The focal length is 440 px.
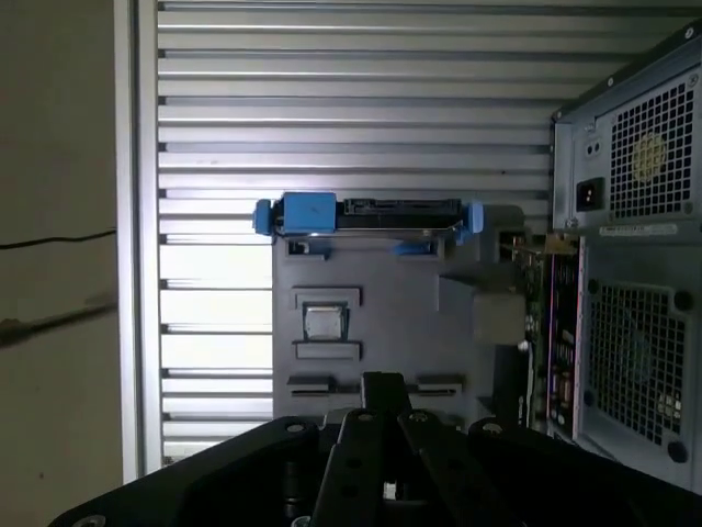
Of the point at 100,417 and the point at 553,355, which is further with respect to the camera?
the point at 100,417

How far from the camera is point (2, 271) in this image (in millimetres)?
1190

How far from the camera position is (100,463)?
47.82 inches

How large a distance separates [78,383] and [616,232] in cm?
135.8

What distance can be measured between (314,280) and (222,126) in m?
0.154

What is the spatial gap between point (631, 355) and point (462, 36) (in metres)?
0.283

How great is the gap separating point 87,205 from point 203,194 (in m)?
1.015

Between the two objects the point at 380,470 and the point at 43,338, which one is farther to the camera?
the point at 43,338

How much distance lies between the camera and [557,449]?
100 mm

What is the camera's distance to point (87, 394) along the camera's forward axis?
120.2 centimetres

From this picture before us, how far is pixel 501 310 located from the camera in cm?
23.6

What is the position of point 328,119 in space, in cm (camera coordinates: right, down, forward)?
(-2.0, -12.8, 37.1)

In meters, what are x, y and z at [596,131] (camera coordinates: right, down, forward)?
(0.187, -0.105, 0.329)

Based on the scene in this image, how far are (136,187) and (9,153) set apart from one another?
1.129 metres

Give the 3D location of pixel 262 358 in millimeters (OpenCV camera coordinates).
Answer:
(-78, 79, 380)

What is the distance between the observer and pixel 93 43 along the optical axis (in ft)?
3.837

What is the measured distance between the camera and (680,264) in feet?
0.749

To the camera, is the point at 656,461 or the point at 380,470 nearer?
the point at 380,470

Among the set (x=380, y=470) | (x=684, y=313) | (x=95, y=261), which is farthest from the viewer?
(x=95, y=261)

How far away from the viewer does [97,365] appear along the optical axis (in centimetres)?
119.9

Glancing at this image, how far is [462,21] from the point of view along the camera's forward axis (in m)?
0.367

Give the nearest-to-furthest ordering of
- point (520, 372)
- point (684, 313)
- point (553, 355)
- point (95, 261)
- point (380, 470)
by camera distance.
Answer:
point (380, 470), point (684, 313), point (520, 372), point (553, 355), point (95, 261)

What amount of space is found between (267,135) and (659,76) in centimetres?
28.1
